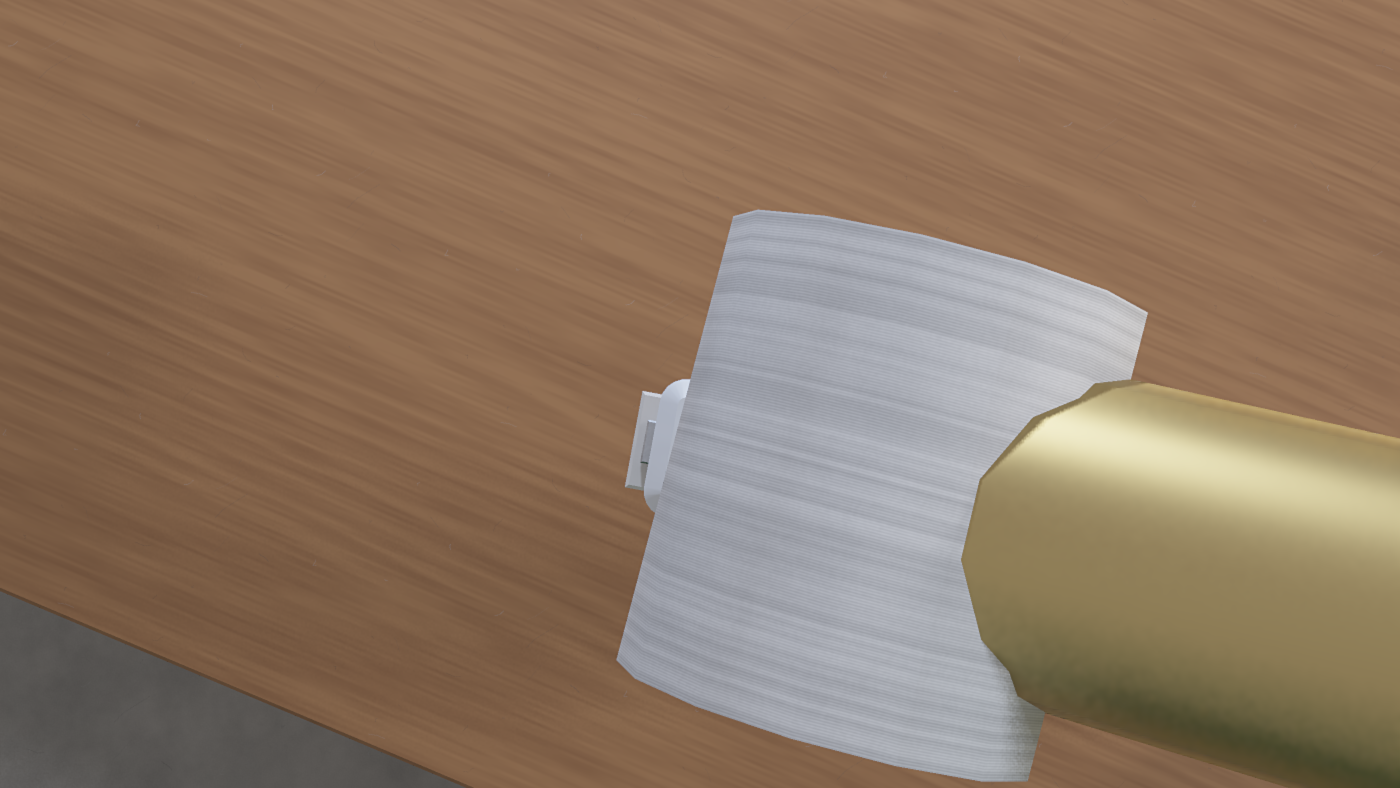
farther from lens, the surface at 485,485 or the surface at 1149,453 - the surface at 485,485
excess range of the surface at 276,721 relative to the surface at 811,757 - 0.60 metres
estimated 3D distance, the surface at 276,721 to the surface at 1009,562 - 1.23 metres
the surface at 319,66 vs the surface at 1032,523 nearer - the surface at 1032,523
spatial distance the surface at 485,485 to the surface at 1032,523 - 0.56 metres
